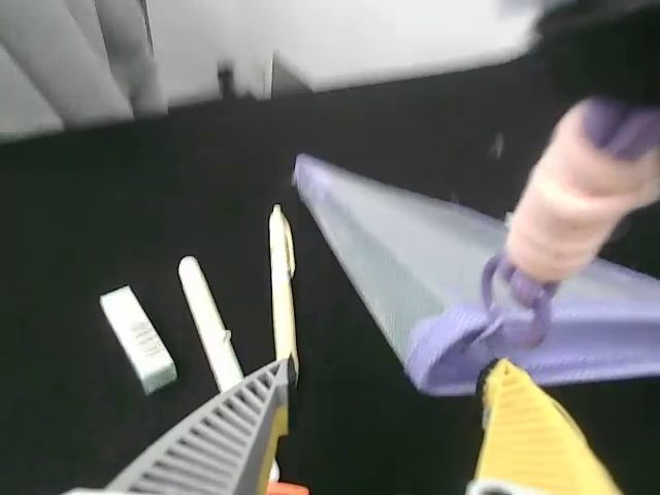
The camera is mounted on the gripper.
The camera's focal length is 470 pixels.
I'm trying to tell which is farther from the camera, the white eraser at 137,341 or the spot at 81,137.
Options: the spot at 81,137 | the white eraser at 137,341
the spot at 81,137

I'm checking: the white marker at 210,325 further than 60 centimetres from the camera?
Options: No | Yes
No

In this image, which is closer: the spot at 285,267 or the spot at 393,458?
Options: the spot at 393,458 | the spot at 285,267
the spot at 393,458

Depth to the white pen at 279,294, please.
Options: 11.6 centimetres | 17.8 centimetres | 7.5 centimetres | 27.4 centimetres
27.4 centimetres

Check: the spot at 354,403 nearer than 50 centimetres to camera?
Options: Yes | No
Yes

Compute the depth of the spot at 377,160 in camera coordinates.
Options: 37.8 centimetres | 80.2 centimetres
37.8 centimetres

